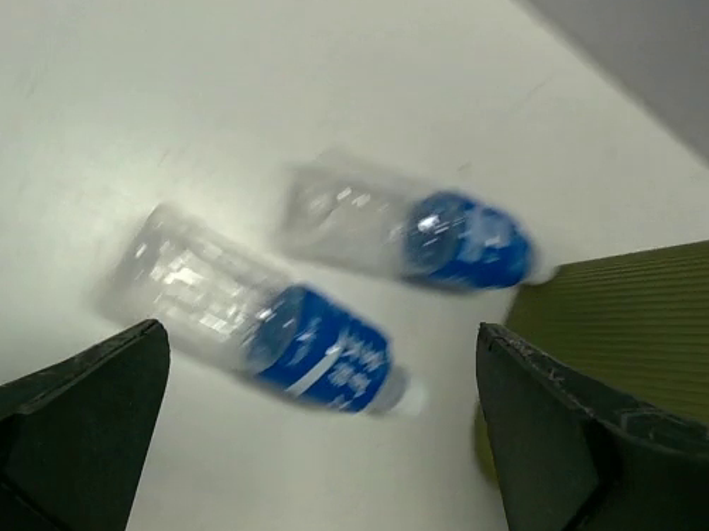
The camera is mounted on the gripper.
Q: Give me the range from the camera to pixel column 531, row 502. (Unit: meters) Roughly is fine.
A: Approximately 0.10 m.
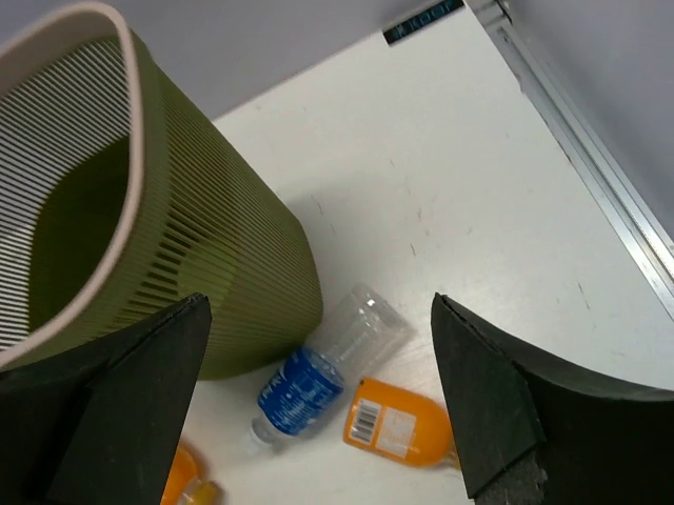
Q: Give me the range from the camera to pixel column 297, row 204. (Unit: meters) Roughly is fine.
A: Approximately 0.54 m.
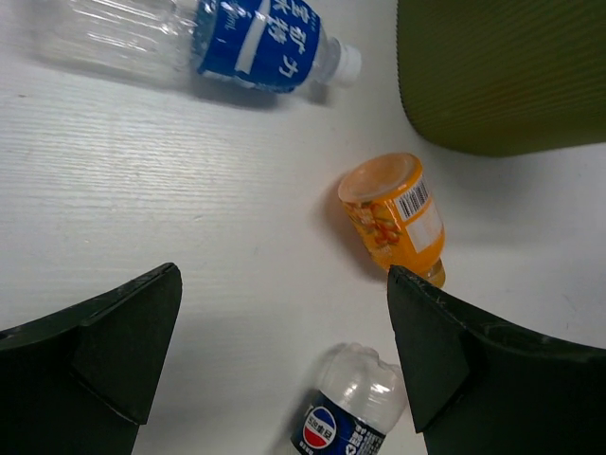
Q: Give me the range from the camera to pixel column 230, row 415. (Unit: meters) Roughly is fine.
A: Approximately 0.27 m.
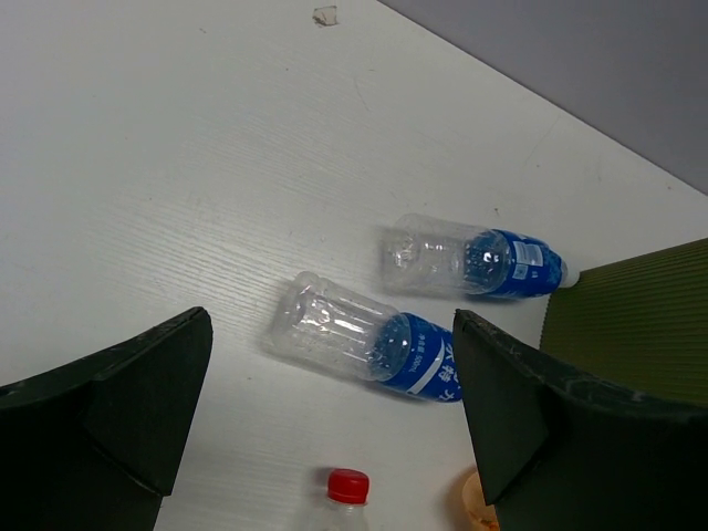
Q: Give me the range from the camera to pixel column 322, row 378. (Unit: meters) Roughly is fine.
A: Approximately 0.37 m.
